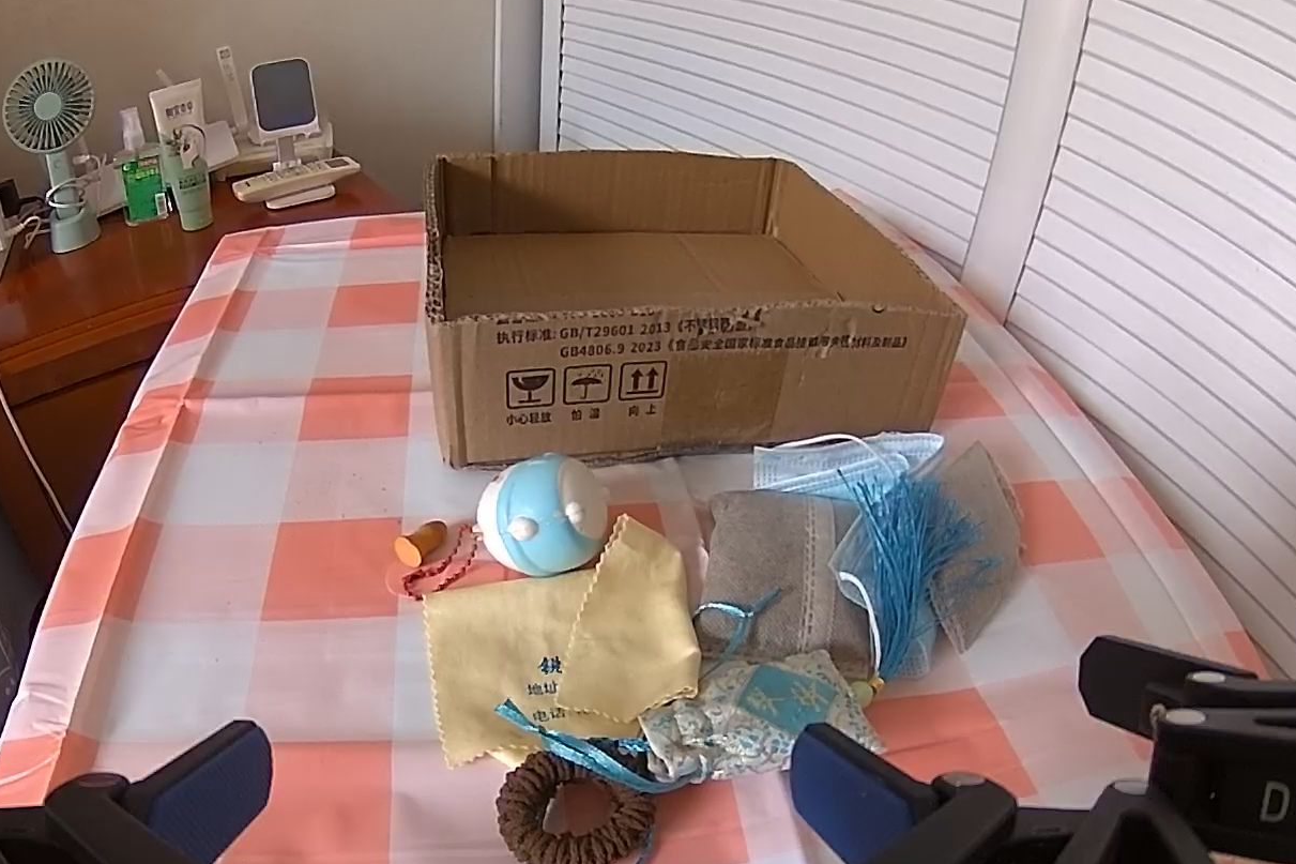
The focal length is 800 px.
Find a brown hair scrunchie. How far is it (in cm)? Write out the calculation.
Pixel: (555, 852)
Endpoints: (498, 793), (635, 852)
Apparent span = √((635 − 498)² + (852 − 793)²) = 149 px
Actual span ≈ 4.5 cm
Distance from the camera = focal length × actual span / apparent span = 800 × 4.5 / 149 = 24.2 cm
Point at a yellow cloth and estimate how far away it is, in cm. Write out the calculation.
Pixel: (609, 640)
Endpoints: (430, 673), (688, 611)
Apparent span = √((688 − 430)² + (673 − 611)²) = 265 px
Actual span ≈ 9.7 cm
Distance from the camera = focal length × actual span / apparent span = 800 × 9.7 / 265 = 29.3 cm
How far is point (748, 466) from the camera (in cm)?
36.8
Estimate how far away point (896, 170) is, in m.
0.601
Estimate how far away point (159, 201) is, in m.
0.732
